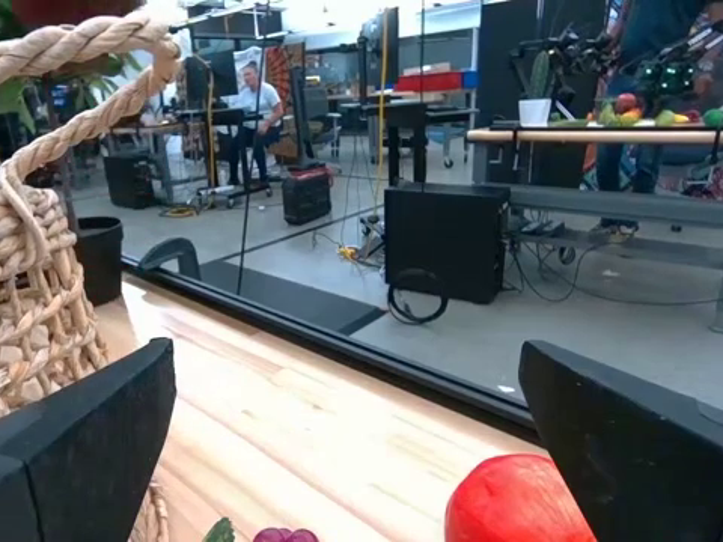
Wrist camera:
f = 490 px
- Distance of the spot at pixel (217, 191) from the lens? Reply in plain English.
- From where the picture was taken, the spot at pixel (217, 191) is about 5.00 metres away.
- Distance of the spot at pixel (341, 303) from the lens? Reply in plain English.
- From where the picture was taken, the spot at pixel (341, 303) is about 2.73 metres away.
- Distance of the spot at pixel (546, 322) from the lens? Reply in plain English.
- From where the picture was taken, the spot at pixel (546, 322) is about 2.47 metres away.
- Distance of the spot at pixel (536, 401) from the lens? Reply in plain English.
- From where the picture was taken, the spot at pixel (536, 401) is about 0.11 metres away.
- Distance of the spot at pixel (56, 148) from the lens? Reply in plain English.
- From where the picture was taken, the spot at pixel (56, 148) is about 0.22 metres away.
